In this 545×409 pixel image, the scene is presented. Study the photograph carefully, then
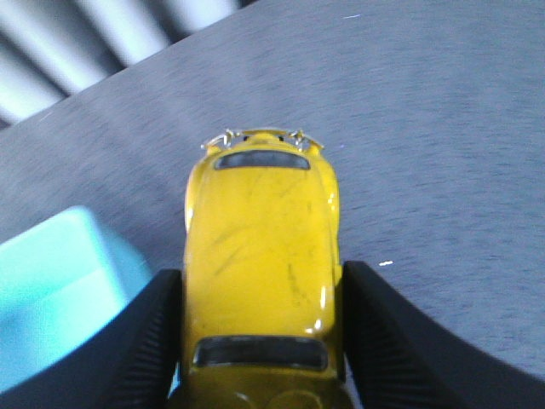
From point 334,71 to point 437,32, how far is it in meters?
0.111

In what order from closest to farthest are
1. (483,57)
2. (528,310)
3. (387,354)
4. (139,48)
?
(387,354) < (528,310) < (483,57) < (139,48)

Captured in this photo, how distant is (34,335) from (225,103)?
275 mm

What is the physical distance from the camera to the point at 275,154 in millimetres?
110

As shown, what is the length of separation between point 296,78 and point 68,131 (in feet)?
0.810

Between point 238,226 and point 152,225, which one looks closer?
point 238,226

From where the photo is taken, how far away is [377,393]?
8.7cm

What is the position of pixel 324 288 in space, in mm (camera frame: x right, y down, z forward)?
(12, 23, 95)

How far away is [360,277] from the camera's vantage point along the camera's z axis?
0.342ft

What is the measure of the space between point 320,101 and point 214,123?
0.110 meters

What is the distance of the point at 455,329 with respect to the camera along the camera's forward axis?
0.330 meters

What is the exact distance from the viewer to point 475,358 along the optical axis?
7.1cm

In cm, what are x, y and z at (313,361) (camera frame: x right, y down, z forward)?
(0.8, 3.6, 8.6)

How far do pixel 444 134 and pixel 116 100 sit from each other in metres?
0.336

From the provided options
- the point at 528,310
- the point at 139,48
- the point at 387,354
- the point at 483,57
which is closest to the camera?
the point at 387,354

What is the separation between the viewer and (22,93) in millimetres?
438

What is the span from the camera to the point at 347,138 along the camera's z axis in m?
0.399

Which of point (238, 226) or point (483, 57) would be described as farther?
point (483, 57)

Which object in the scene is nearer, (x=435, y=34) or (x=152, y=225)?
(x=152, y=225)

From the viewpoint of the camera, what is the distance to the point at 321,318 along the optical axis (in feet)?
0.302

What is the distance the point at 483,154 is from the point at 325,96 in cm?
15.4

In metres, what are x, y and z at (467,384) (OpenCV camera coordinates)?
(0.029, 0.030, 0.064)

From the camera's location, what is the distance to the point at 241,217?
0.100m
